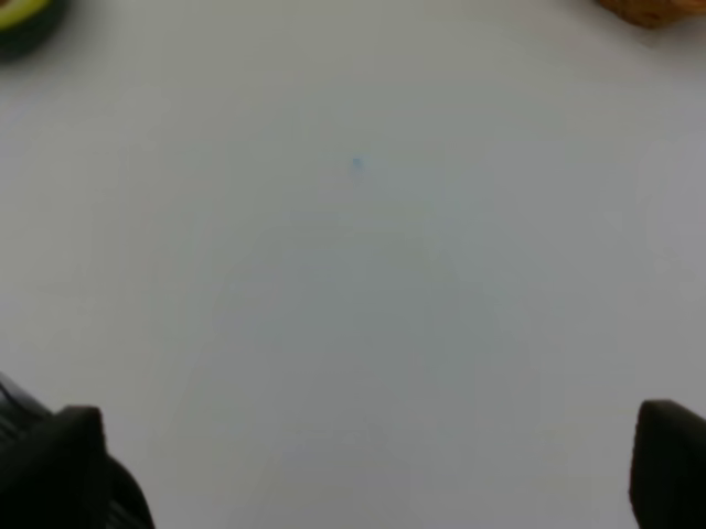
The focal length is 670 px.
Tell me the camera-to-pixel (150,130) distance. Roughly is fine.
Pixel (150,130) has a depth from the camera of 395 mm.
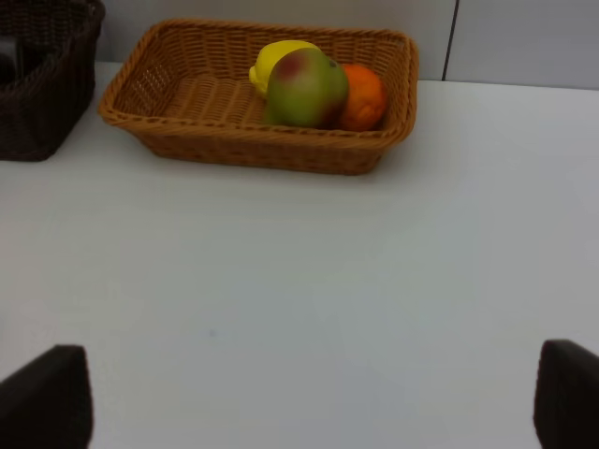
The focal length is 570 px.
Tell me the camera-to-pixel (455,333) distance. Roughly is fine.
Pixel (455,333) has a depth from the camera of 447 mm.
